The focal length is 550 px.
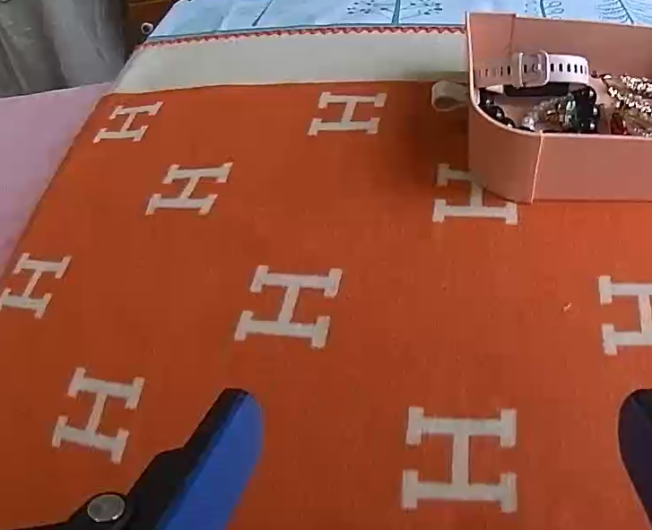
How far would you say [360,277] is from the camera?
27.4 centimetres

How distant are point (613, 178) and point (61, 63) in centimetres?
134.8

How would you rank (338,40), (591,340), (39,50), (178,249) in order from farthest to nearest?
(39,50)
(338,40)
(178,249)
(591,340)

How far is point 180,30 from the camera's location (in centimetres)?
47.9

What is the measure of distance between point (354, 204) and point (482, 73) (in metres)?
0.109

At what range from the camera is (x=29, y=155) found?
0.618 m

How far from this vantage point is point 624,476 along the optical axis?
18.9 cm

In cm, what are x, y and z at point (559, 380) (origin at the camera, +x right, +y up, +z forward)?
(10.0, -5.2, 22.1)

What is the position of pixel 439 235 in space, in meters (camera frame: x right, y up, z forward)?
(0.059, 0.015, 0.282)

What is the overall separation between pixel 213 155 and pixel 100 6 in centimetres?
116.4

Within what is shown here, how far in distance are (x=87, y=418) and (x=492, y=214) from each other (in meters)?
0.237

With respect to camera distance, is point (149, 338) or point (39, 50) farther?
point (39, 50)

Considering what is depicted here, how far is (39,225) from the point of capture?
0.343 meters

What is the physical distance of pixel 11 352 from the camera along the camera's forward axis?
0.284 metres

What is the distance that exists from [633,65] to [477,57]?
0.115m

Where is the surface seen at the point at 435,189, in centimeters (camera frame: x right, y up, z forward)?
(6.1, 4.2, 30.1)

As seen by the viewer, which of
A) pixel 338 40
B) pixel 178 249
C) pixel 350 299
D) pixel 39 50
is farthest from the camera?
pixel 39 50

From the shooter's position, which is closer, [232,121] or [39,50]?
[232,121]

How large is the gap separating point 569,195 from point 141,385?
24.5 cm

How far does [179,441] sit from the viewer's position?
0.779 feet

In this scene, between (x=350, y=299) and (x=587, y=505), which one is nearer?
(x=587, y=505)

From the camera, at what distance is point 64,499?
0.746 feet

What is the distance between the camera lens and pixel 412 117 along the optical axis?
0.343 metres
